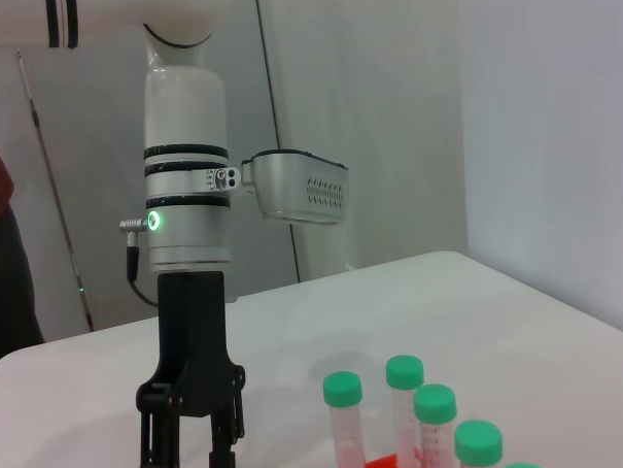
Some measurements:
What is the distance between the camera and the spot at pixel x=87, y=364? (Unit: centimeters)
66.4

What is the distance between the camera and the spot at pixel x=178, y=3? (Unit: centimeters)
36.0

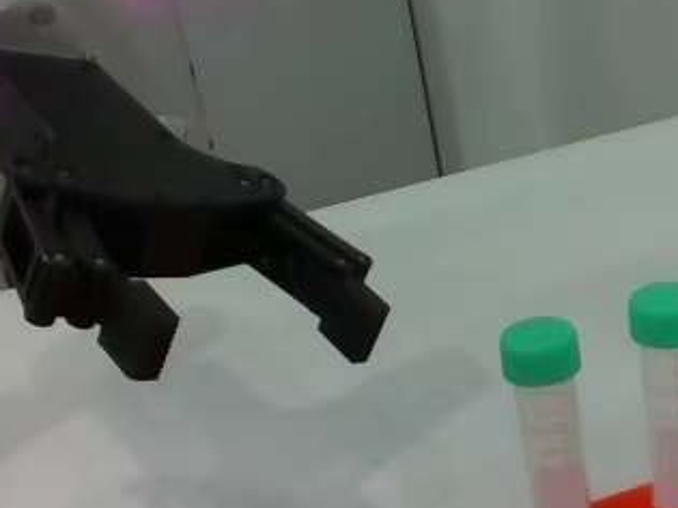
What is the distance between the camera and the spot at pixel x=364, y=166? (Unit: centimeters)
175.7

What is the distance between the camera and the spot at pixel x=379, y=46? (Unit: centimeters)
170.5

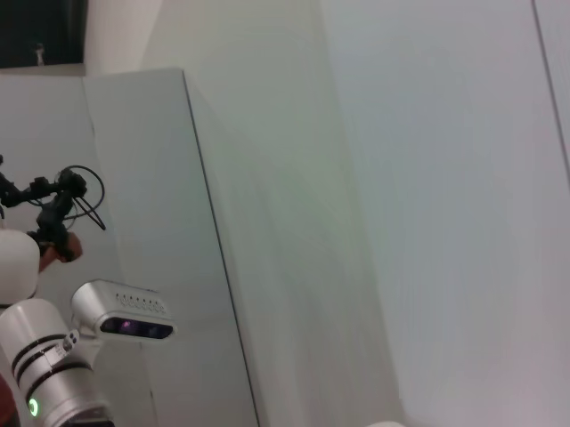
What is the distance between the camera and the spot at pixel x=256, y=173? (Unit: centimeters)
133.8

What is the distance between the camera and the spot at pixel x=412, y=76? (Unit: centimeters)
65.3

